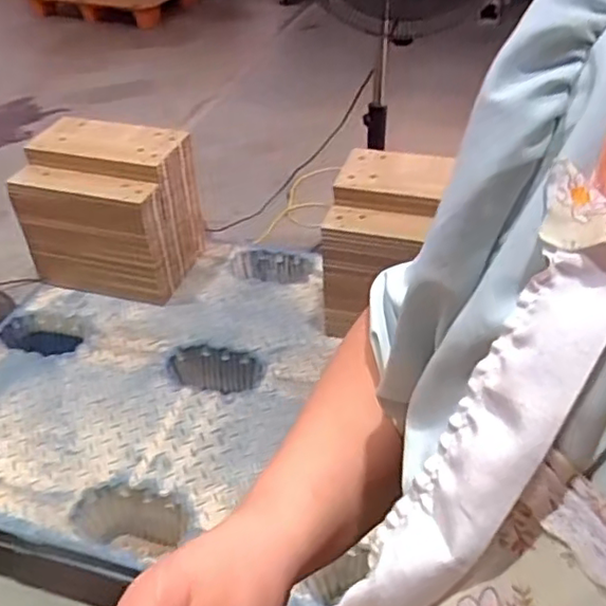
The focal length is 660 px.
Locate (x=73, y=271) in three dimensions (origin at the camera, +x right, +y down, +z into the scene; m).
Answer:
(-0.598, -0.082, 1.718)

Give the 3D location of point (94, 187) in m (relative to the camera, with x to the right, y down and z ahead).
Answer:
(-0.492, -0.272, 1.560)

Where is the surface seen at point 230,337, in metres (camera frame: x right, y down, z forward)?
(-0.175, 0.084, 1.577)

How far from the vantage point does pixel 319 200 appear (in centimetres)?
223.9

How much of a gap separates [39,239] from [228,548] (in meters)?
1.51

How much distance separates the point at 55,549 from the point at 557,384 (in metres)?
1.23

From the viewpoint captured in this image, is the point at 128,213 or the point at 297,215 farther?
the point at 297,215

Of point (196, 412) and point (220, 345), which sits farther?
point (220, 345)

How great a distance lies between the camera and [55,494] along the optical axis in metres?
1.27

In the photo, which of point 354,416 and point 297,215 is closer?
point 354,416

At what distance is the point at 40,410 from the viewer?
57.22 inches

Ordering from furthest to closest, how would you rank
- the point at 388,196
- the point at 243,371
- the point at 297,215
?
the point at 297,215
the point at 243,371
the point at 388,196

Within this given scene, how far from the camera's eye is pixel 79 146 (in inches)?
63.19

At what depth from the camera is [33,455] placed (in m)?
1.36

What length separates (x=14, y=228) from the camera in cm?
235.2

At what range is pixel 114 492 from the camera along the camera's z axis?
1304 millimetres

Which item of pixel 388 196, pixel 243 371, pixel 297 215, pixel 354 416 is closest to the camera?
pixel 354 416

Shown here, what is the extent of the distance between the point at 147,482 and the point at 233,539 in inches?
41.04

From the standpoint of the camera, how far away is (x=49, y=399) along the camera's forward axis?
147.8 cm

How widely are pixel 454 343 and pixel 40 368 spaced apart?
1.48 m

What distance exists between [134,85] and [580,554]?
2.76m

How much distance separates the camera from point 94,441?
1386mm

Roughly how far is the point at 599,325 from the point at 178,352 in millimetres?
1431
